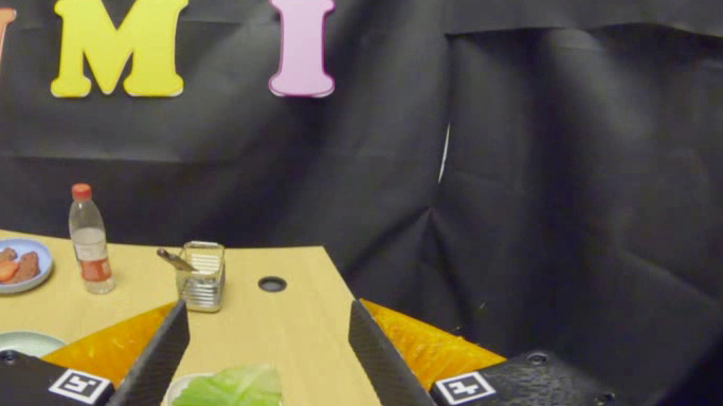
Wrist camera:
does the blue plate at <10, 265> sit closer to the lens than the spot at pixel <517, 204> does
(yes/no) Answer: yes
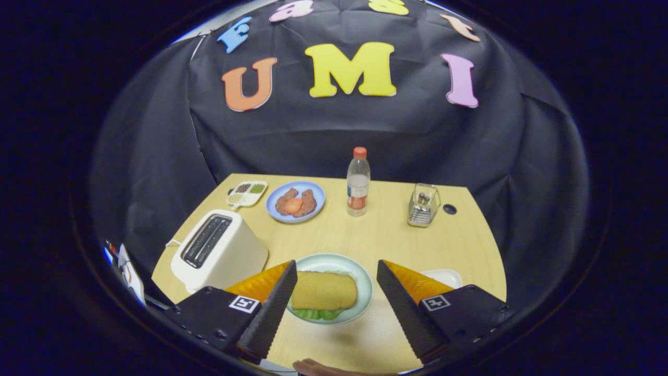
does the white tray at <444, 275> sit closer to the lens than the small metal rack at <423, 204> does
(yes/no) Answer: yes
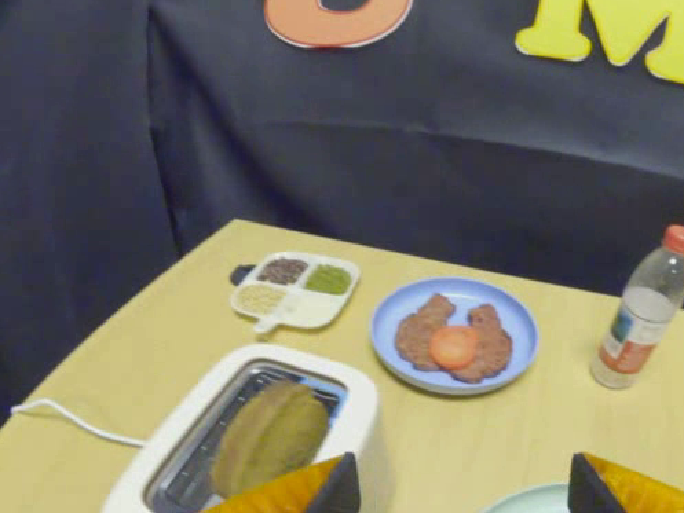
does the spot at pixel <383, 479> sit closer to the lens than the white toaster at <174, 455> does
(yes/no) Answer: no
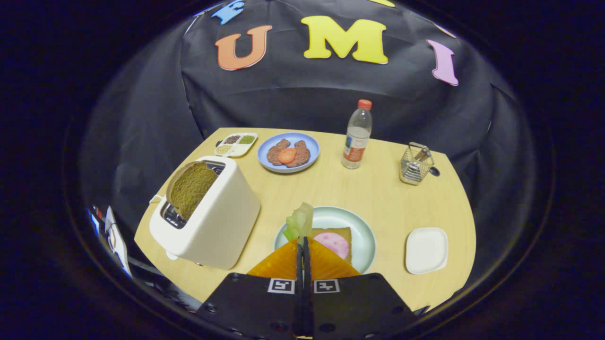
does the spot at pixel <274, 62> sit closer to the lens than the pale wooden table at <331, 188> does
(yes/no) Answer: no
